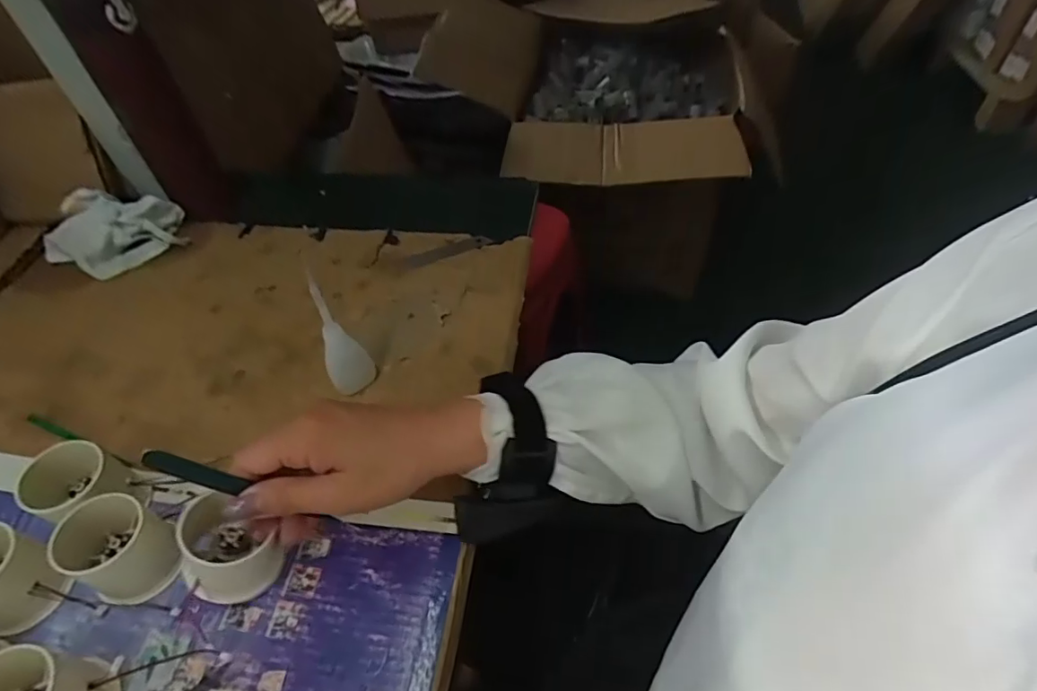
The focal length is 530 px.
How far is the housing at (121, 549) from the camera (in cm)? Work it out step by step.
Endpoints: (67, 515), (172, 582)
Real size: about 7.8 cm
Size in the image = sqrt((172 - 67)^2 + (582 - 515)^2) = 125 px
Depth = focal length * real size / size in the image = 530 * 7.8 / 125 = 33.1 cm
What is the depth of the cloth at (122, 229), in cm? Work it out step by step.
Endpoints: (52, 229), (183, 244)
Real size: about 13.4 cm
Size in the image = sqrt((183 - 52)^2 + (244 - 229)^2) = 132 px
Depth = focal length * real size / size in the image = 530 * 13.4 / 132 = 53.8 cm
